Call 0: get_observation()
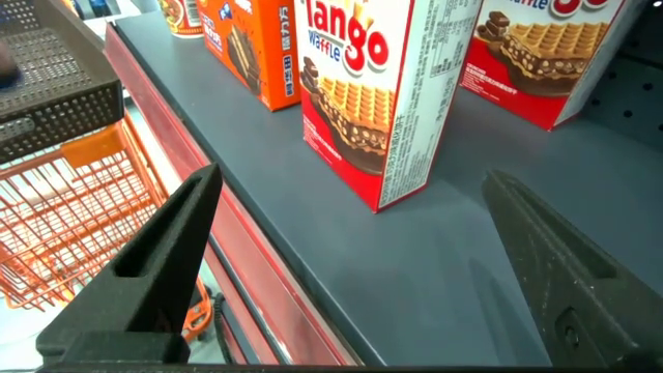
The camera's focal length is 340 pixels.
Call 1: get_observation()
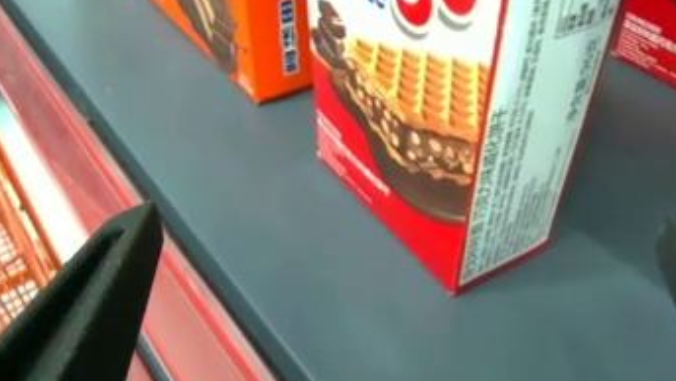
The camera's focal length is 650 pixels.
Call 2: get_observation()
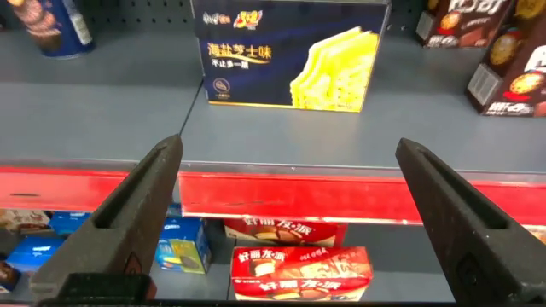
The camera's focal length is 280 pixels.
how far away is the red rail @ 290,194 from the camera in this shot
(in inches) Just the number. 9.6
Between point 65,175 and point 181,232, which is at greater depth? point 181,232
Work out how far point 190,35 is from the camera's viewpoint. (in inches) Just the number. 17.5
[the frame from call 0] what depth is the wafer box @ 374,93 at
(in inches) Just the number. 7.8
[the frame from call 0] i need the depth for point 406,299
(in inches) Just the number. 7.9
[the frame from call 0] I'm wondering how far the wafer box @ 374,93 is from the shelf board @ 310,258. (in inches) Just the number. 4.3
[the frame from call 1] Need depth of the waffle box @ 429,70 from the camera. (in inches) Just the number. 8.3
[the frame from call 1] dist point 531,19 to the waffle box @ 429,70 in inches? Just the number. 1.5
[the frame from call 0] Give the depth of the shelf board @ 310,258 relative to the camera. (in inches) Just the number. 8.6
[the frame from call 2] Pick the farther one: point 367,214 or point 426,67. point 426,67
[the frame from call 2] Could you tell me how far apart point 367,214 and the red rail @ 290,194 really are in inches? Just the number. 2.7
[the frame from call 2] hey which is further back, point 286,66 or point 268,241 point 268,241
